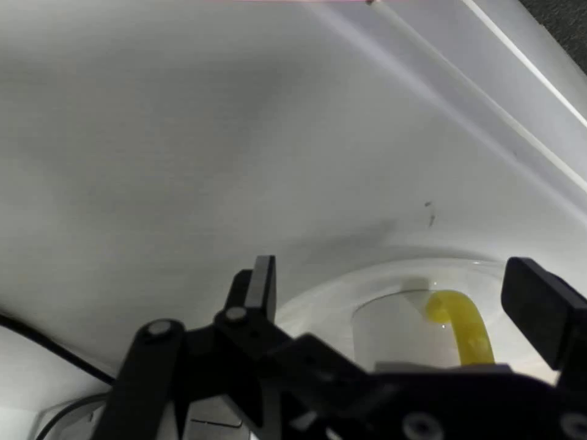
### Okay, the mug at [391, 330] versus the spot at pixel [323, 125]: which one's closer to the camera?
The spot at pixel [323, 125].

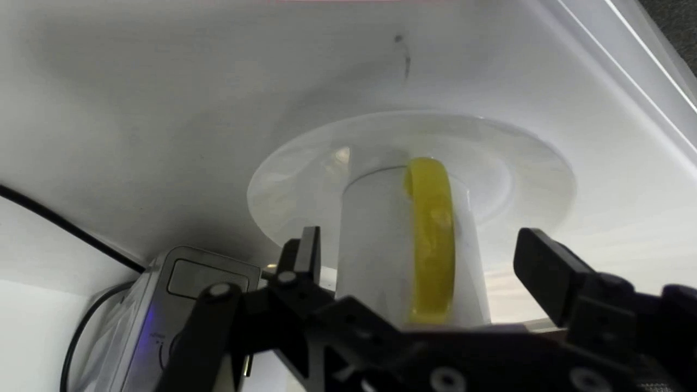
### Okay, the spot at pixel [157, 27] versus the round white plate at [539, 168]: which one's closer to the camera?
The spot at pixel [157, 27].

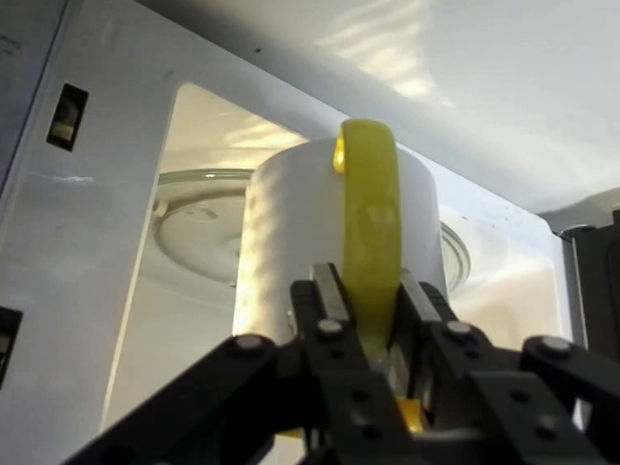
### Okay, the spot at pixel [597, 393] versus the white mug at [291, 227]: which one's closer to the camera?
The spot at pixel [597, 393].

